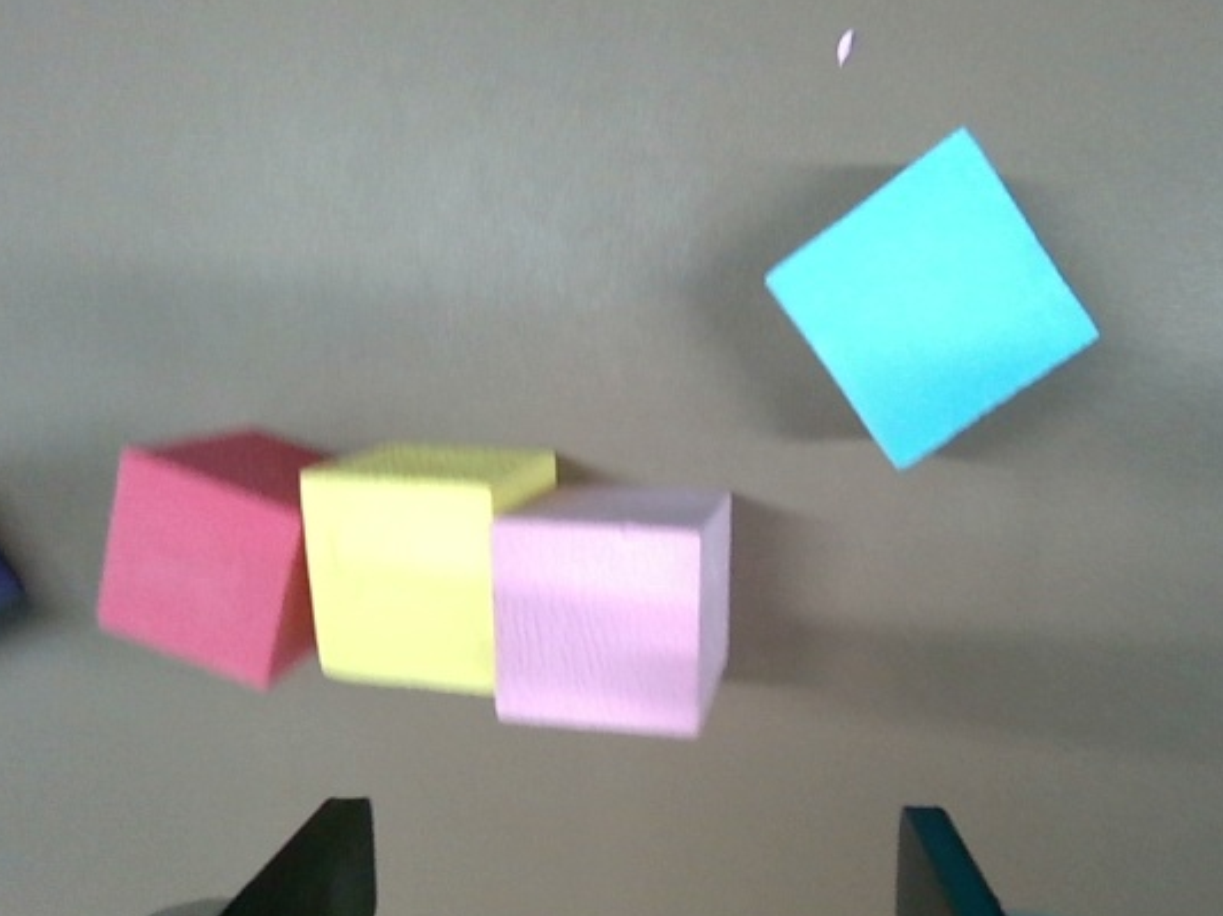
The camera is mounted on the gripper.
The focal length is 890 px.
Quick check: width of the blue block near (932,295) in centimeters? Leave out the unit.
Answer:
6.0
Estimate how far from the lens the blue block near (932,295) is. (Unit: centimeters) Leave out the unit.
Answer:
22.1
